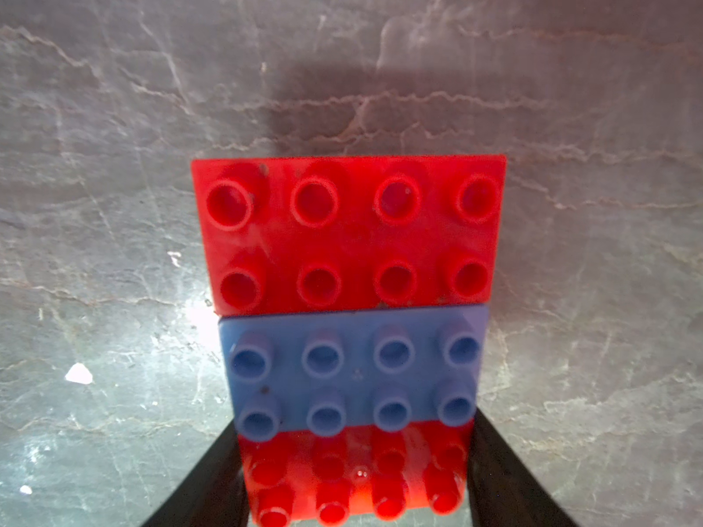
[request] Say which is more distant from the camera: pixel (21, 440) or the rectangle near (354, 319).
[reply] pixel (21, 440)
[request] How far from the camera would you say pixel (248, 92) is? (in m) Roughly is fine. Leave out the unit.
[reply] 0.09
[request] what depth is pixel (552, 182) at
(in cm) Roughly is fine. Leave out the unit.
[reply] 10
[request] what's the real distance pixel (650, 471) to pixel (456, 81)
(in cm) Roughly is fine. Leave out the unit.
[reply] 20
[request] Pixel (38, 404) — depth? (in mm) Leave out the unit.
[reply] 116
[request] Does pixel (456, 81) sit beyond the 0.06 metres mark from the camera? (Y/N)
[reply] Y
